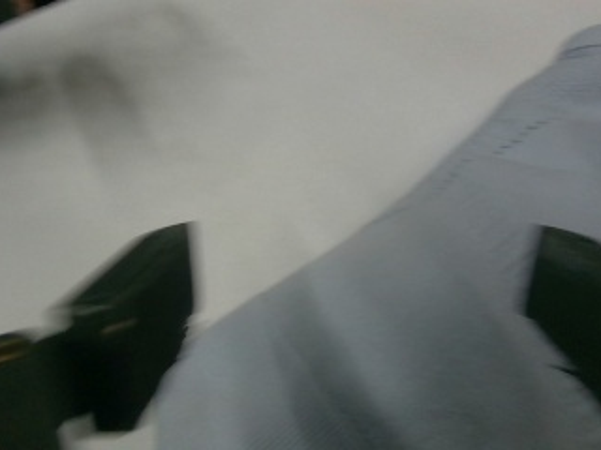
In this image, the depth of the point at <459, 210> is roughly 7 inches.
Measured from the camera, the point at <59, 62> is 14 inches away.
The point at <310, 304> appears at a camera distance of 7 inches.
The Euclidean distance from the point at <431, 345> to the point at <17, 42> measures 18 inches.
The point at <17, 42> appears at a camera distance of 16 inches.
From the camera's viewpoint, the closer of the point at <130, 389> and the point at <431, 345> is the point at <130, 389>.
The point at <292, 284> lies at roughly 7 inches from the camera.
